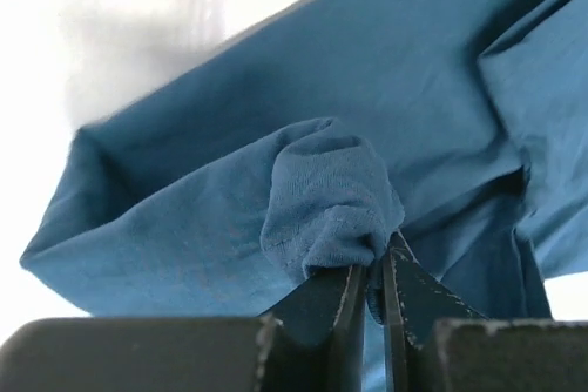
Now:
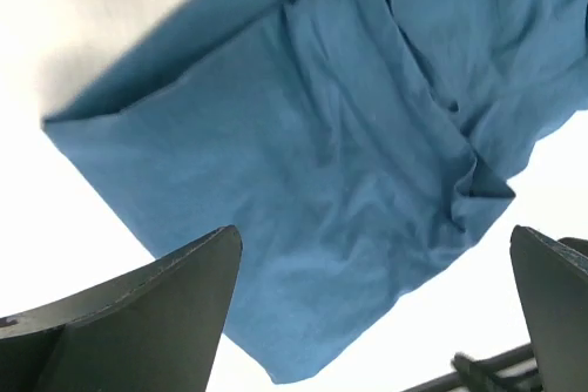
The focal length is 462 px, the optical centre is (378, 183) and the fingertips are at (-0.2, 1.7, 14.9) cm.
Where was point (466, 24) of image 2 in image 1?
out of view
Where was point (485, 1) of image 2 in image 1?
out of view
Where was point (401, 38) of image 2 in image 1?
[517, 110]
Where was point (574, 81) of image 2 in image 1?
out of view
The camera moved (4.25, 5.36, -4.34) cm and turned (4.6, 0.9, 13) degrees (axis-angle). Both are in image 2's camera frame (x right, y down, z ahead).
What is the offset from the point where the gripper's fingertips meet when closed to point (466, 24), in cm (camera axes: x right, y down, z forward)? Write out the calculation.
In image 1: out of view, so can't triangulate
Depth by eye ~ 29.2 cm
Right of the camera = (x - centre x) * depth / focal length = (466 - 378) * 29.2 / 462 = 5.6 cm
Down from the camera = (y - centre y) * depth / focal length = (24 - 183) * 29.2 / 462 = -10.0 cm
From the fingertips = (right, down, depth) - fingertips = (5.6, -10.0, 29.2) - (-0.2, 1.7, 14.9) = (5.8, -11.7, 14.3) cm
If I closed now, would that point be between the fingertips? no
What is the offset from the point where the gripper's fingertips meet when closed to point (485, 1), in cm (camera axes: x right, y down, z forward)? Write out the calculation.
In image 1: out of view, so can't triangulate
Depth by eye ~ 29.7 cm
Right of the camera = (x - centre x) * depth / focal length = (485 - 378) * 29.7 / 462 = 6.9 cm
Down from the camera = (y - centre y) * depth / focal length = (1 - 183) * 29.7 / 462 = -11.7 cm
From the fingertips = (right, down, depth) - fingertips = (6.9, -11.7, 29.7) - (-0.2, 1.7, 14.9) = (7.1, -13.4, 14.8) cm
If I closed now, would that point be between the fingertips? no
